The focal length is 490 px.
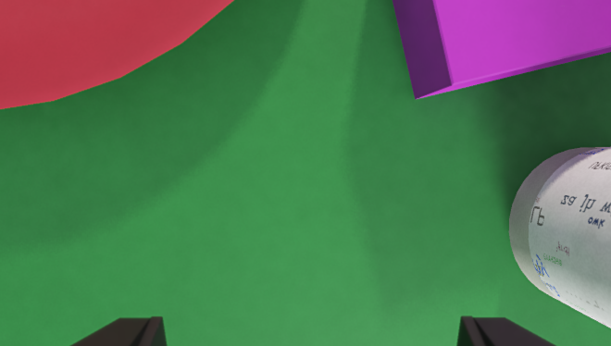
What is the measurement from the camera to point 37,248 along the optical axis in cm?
18.1

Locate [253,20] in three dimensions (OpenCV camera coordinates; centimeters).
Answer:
(-2.0, -5.7, 18.2)

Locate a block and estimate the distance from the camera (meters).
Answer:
(530, 10), 0.147 meters

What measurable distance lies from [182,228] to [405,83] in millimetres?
101

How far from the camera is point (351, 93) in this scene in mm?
186

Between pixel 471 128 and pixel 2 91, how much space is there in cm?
16.5

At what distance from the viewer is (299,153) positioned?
0.185 m

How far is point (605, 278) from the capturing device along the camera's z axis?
136mm

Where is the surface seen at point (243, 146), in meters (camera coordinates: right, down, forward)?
(-0.024, -0.010, 0.184)

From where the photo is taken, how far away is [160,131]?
0.182 meters

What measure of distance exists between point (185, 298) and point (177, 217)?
31 millimetres

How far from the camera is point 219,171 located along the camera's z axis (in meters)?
0.184

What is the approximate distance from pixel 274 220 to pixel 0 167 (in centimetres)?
10.3

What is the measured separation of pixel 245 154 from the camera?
7.26 inches

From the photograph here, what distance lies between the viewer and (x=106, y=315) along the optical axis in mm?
184
